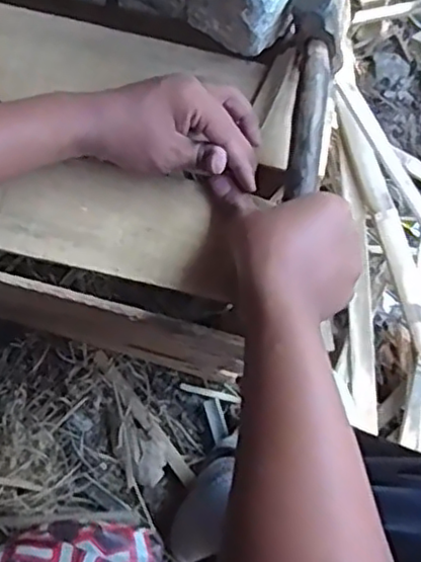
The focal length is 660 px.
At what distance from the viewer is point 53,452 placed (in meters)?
0.80

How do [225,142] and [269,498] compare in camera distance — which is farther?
[225,142]

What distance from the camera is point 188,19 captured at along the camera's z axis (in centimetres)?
54.0

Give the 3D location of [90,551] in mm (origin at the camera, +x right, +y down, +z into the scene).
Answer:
(-106, 231, 603)

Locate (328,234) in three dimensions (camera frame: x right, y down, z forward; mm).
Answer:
(78, -33, 453)

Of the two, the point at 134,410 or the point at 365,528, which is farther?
the point at 134,410

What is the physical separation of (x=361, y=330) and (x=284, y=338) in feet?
1.59

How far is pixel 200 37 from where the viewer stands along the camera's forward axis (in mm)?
559

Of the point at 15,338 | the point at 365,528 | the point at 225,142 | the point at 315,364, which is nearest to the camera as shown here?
the point at 365,528

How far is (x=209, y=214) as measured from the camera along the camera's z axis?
1.727 ft

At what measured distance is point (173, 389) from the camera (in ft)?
2.76

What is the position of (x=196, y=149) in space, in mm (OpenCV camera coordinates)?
(-11, -101, 498)

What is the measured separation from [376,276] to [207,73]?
1.348ft

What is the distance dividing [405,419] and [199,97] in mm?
503

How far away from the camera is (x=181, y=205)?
0.53 metres

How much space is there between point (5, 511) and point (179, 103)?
0.52m

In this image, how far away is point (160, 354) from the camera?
844 millimetres

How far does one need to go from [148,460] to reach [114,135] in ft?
1.55

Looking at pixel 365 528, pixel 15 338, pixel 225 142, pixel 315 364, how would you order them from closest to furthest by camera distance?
pixel 365 528
pixel 315 364
pixel 225 142
pixel 15 338

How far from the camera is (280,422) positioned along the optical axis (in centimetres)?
35.0

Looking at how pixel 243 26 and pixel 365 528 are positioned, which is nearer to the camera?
pixel 365 528

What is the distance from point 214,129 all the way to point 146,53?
0.11 m

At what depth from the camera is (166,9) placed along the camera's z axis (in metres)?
0.54
